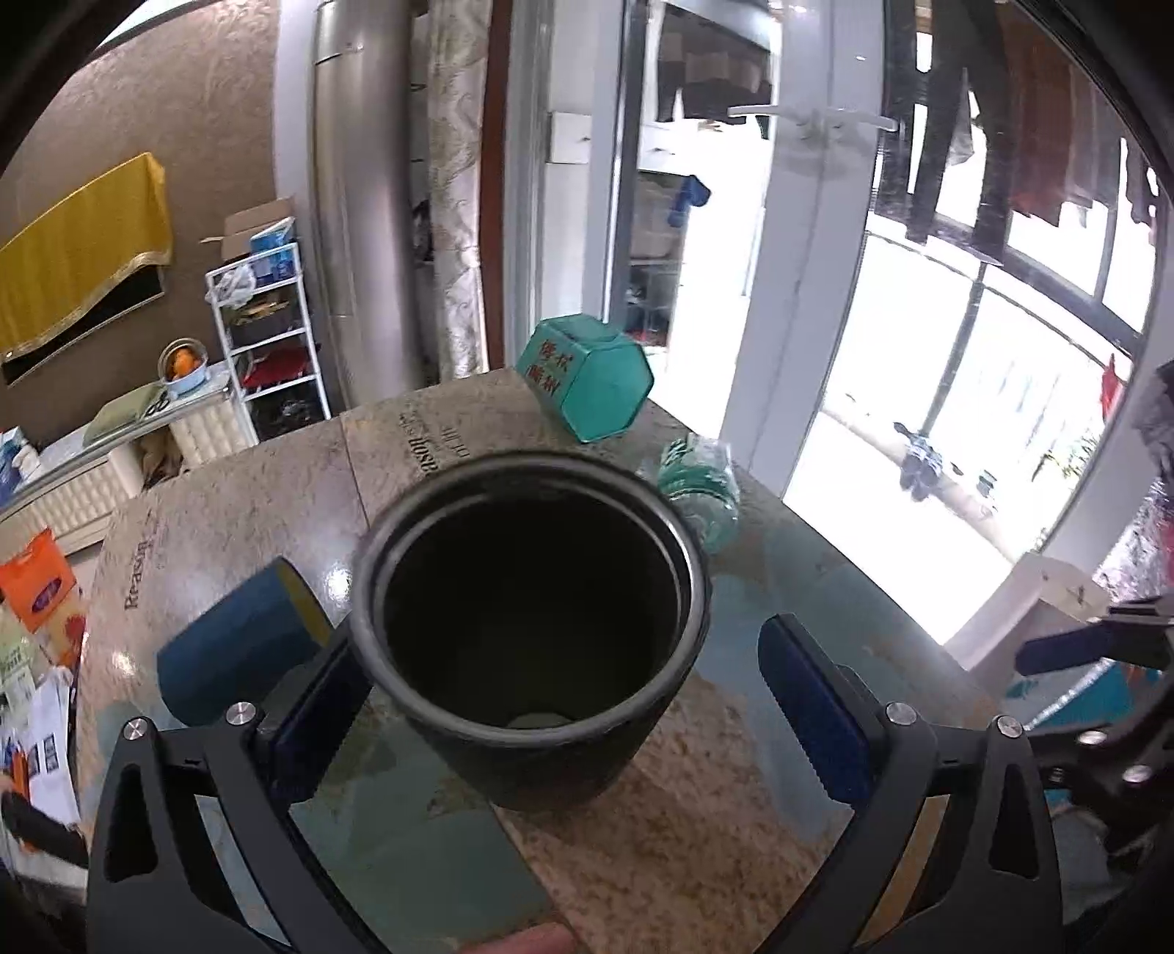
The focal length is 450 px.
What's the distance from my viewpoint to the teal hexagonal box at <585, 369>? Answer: Approximately 14.9 inches.
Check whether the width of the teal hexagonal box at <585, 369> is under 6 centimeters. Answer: no
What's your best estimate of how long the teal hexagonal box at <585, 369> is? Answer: Probably 5.3 inches.
